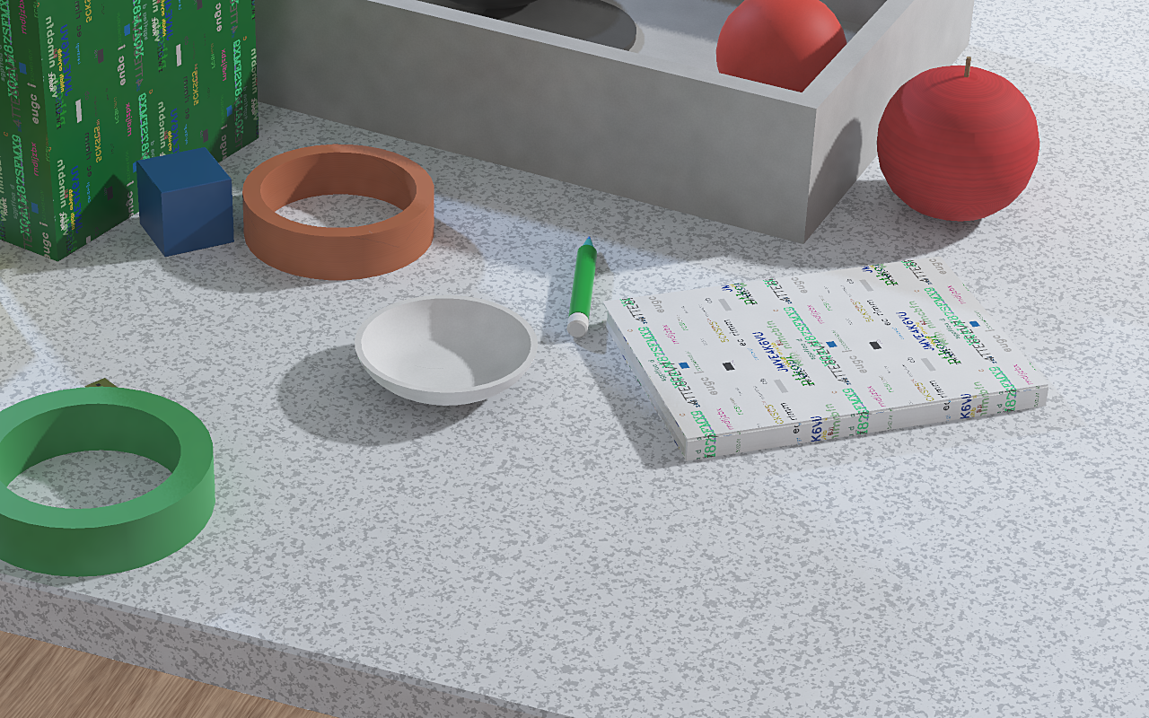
From where the picture was taken, the spot at pixel (499, 78) is about 1.32 metres away.
Looking through the camera, the book at (820, 356) is about 1.18 metres away.
The camera is separated from the block at (185, 201) by 1.25 metres.
The camera is separated from the pen at (582, 290) by 1.23 metres.
A straight line from the spot at pixel (1001, 95) to the book at (820, 356) would be 0.19 metres long.
The spot at pixel (1001, 95) is at a depth of 1.28 metres.
The distance separating the spot at pixel (57, 33) and the pen at (582, 290) is roughly 0.27 metres.
From the viewpoint, the spot at pixel (516, 26) is farther than the spot at pixel (130, 598) by approximately 0.28 metres.
